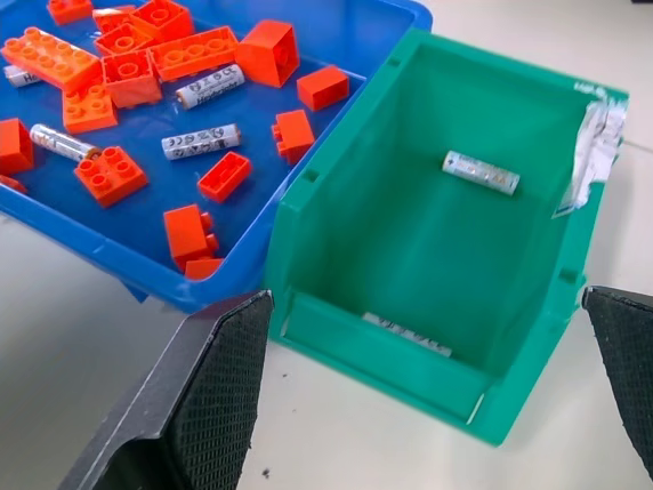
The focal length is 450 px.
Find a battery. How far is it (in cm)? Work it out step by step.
Pixel: (226, 79)
Opposite edges: (179, 101), (242, 72)
Size in the image = sqrt((242 - 179)^2 + (101 - 72)^2) = 69 px
Real size ≈ 4.8 cm
Distance from the camera = focal length * real size / size in the image = 450 * 4.8 / 69 = 31.3 cm
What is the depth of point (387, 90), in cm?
23.3
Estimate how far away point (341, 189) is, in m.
0.220
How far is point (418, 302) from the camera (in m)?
0.252
